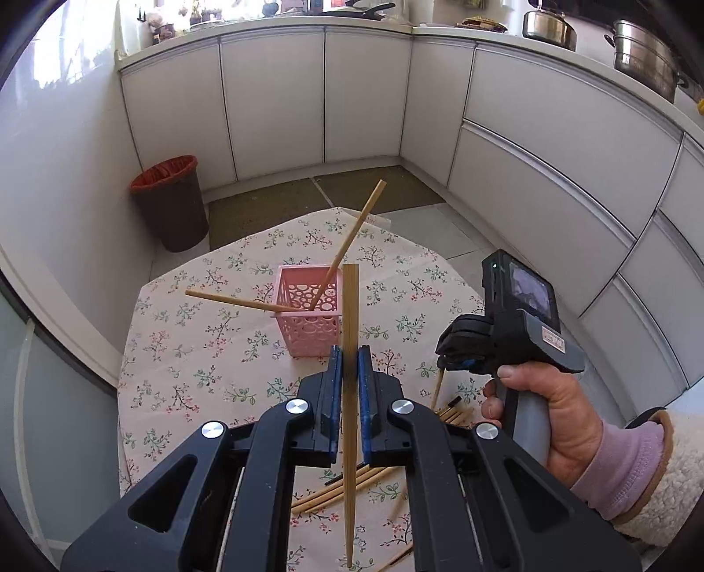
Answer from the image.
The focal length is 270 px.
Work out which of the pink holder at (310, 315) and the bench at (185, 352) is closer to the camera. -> The nearer one is the pink holder.
